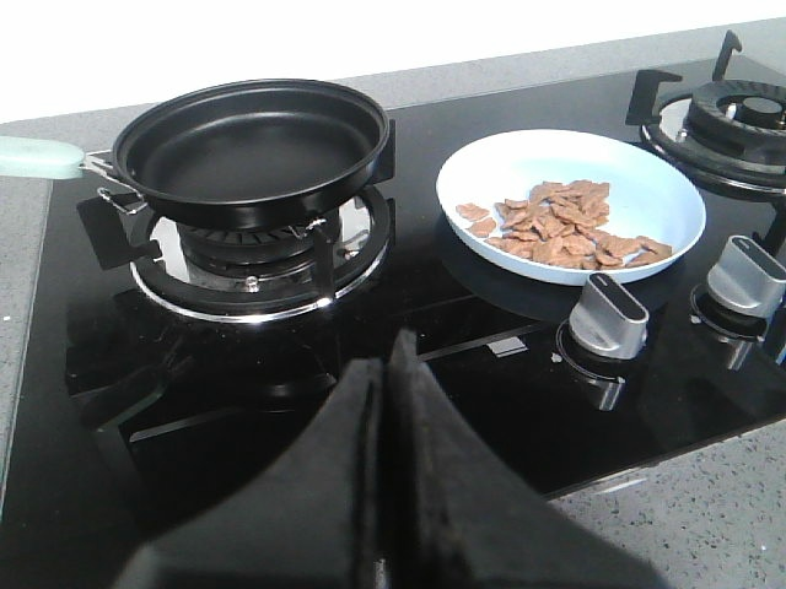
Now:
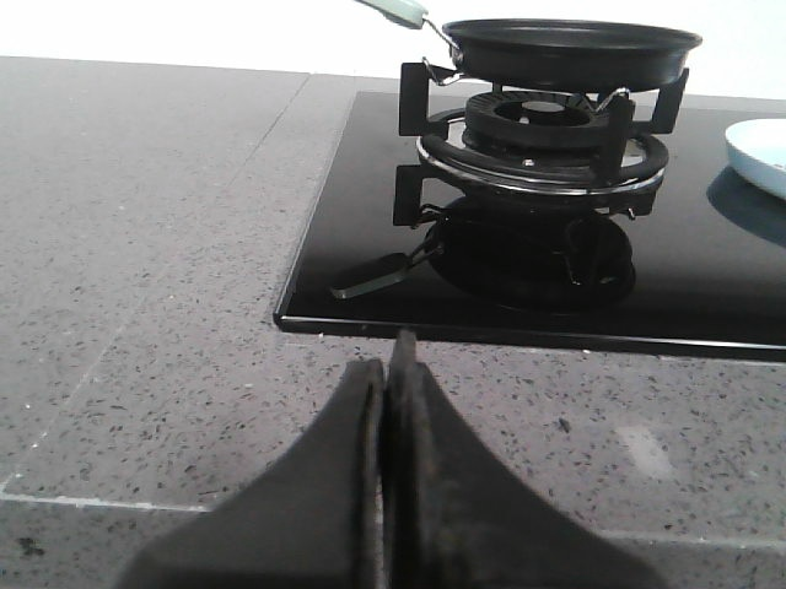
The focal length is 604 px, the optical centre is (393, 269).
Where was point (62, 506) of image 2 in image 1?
out of view
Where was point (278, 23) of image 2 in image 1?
out of view
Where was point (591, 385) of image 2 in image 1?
out of view
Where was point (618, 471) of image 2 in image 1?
out of view
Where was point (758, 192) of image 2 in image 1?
[471, 246]
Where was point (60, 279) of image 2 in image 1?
out of view
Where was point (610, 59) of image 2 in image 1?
[296, 201]
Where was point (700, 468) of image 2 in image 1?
out of view
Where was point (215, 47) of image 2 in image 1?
out of view
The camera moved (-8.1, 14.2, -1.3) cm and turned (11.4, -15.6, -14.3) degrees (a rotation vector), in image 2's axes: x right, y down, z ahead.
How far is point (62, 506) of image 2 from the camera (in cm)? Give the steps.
In image 1: out of view, so can't triangulate
Estimated depth ≈ 16.8 cm
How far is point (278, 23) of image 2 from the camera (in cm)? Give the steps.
In image 1: out of view, so can't triangulate
Estimated depth ≈ 66.7 cm
